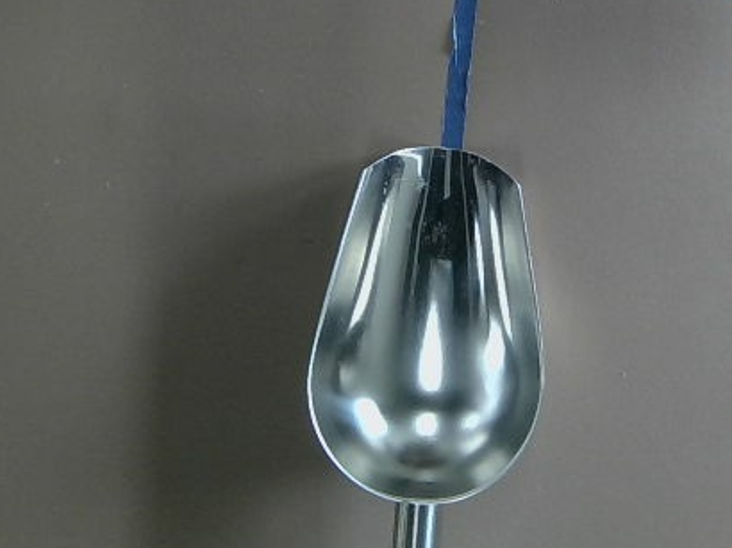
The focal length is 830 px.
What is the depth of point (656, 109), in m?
0.378
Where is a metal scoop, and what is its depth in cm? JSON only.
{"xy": [424, 373], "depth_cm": 35.5}
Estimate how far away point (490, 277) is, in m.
0.363
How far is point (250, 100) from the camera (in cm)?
37.9
